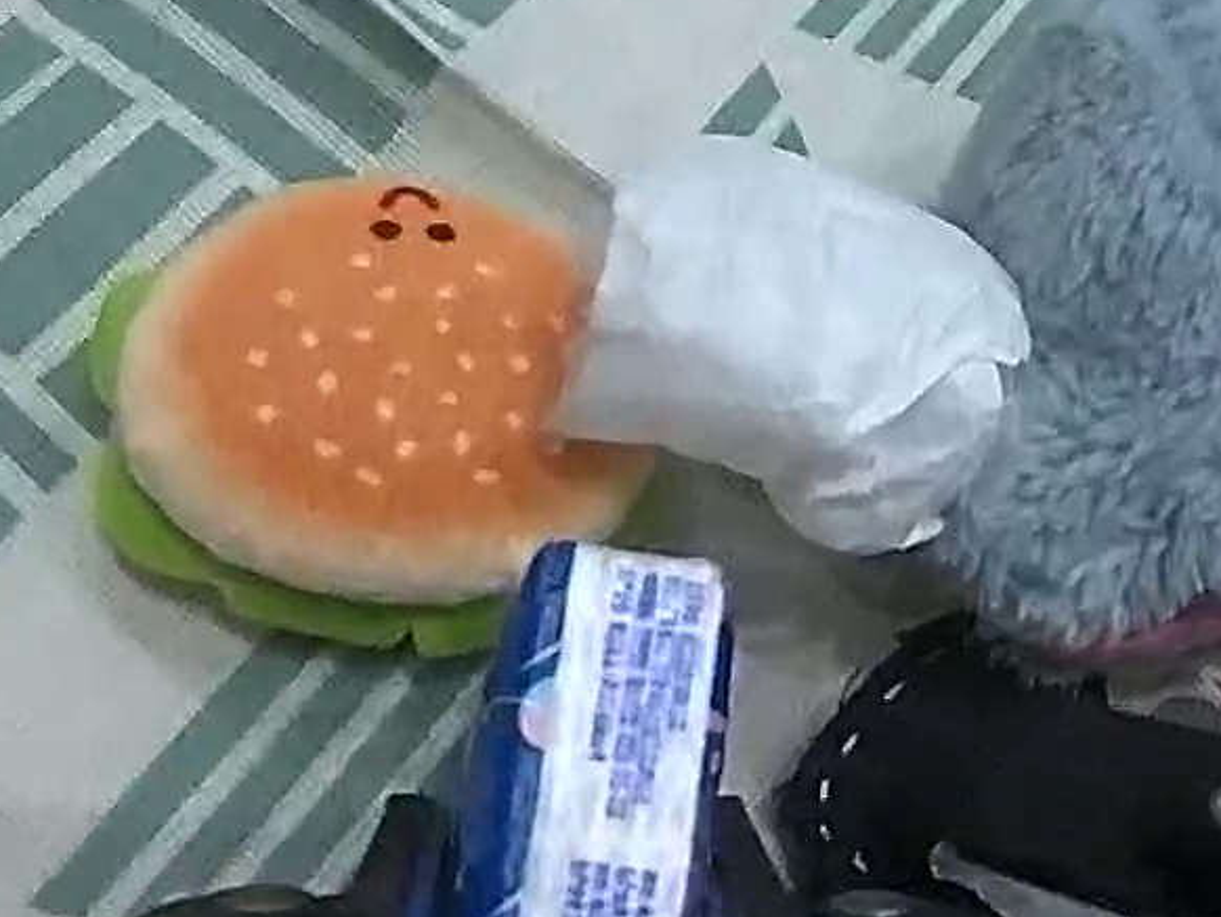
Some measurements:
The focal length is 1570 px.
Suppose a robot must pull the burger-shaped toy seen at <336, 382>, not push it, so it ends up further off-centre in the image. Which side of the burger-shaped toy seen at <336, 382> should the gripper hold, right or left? left
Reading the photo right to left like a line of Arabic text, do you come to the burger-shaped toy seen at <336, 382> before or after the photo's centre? after
